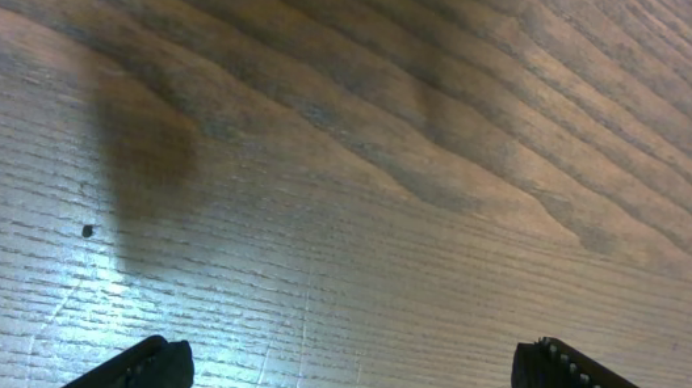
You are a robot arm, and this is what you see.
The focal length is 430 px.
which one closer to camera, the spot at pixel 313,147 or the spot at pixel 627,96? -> the spot at pixel 313,147
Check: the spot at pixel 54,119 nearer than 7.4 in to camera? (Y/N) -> Y
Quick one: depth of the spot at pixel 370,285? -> about 6.2 in
